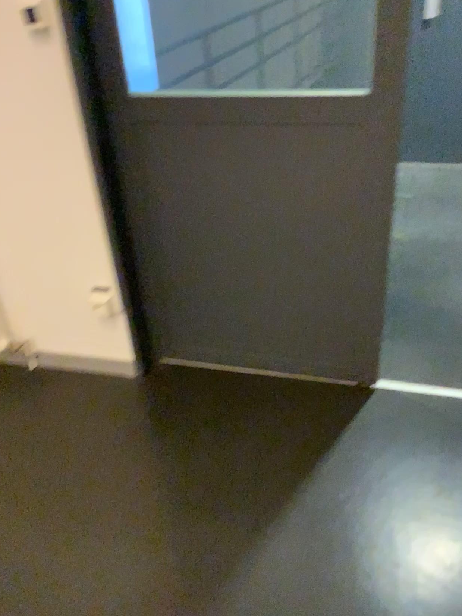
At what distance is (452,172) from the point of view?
12.8 ft

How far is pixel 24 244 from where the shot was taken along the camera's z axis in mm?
2172

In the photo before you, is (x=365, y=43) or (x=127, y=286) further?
(x=127, y=286)

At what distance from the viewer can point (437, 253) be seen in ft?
9.72

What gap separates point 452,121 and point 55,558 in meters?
3.48

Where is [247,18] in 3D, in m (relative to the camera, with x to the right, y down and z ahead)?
(0.05, -0.80, 1.62)

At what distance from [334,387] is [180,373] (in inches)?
23.4

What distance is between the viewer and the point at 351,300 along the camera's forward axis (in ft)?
6.64

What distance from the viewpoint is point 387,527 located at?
1.68 meters

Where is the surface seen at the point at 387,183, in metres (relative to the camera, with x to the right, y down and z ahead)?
(0.47, -0.37, 1.76)

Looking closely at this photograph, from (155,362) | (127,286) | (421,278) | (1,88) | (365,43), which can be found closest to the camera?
(365,43)

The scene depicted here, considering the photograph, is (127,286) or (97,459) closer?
(97,459)

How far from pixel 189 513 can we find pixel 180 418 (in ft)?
1.33

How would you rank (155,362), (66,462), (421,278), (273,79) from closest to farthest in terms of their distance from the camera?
(273,79), (66,462), (155,362), (421,278)

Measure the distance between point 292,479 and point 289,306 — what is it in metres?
0.60

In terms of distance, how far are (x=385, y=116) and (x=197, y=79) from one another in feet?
1.85

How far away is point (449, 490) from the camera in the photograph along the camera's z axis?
5.79 ft

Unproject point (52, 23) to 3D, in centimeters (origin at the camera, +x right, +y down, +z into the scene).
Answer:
(-51, -80, 167)

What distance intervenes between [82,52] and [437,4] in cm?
265

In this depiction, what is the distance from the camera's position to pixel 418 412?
2.05 m

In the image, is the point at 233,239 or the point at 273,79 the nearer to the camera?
the point at 273,79

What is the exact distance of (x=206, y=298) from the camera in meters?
2.20

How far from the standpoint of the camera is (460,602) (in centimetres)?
149
